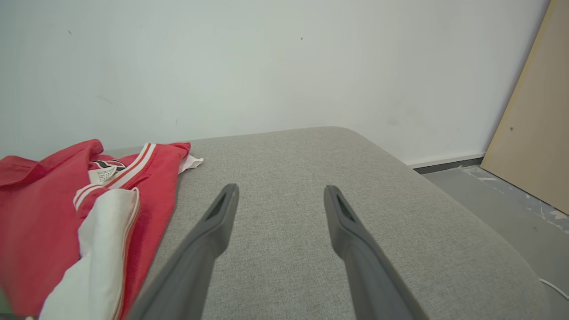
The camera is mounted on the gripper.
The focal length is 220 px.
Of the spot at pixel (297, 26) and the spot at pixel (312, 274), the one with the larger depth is the spot at pixel (297, 26).
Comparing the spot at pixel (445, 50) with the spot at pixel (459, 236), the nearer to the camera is the spot at pixel (459, 236).
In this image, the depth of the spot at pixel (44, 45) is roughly 48.3 centimeters.
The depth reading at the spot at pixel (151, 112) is 60.7 centimeters.
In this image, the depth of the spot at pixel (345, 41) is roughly 63.2 centimeters.
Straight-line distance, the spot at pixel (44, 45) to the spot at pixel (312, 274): 74.7 centimeters.
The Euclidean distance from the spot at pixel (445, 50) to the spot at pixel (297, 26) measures 52.0 centimeters.
